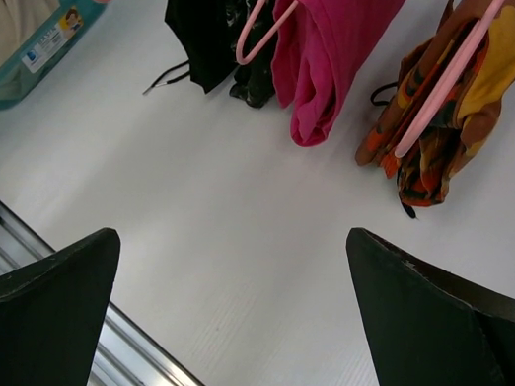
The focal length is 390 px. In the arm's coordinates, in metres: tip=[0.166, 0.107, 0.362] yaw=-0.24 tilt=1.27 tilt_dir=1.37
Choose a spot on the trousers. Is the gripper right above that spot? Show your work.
Trousers: pixel (197, 20)
Going straight down, the gripper lands at: (270, 309)
Offset right in the picture ≈ -0.065 m
Offset up in the picture ≈ 0.291 m
Picture right, in the arm's axes = (cos(yaw), sin(yaw)) = (cos(-0.24), sin(-0.24)) = (0.971, -0.238)
Picture up, in the arm's axes = (-sin(yaw), cos(yaw)) = (0.238, 0.971)
Move = offset right × picture right + offset up × picture up = -0.065 × (0.971, -0.238) + 0.291 × (0.238, 0.971) = (0.006, 0.298) m
New position = tip + move = (0.166, 0.107) + (0.006, 0.298) = (0.172, 0.405) m
Length of the move = √(0.006² + 0.298²) = 0.298 m
Lined up (within 0.02 m)? 0.298 ≥ 0.02, so no
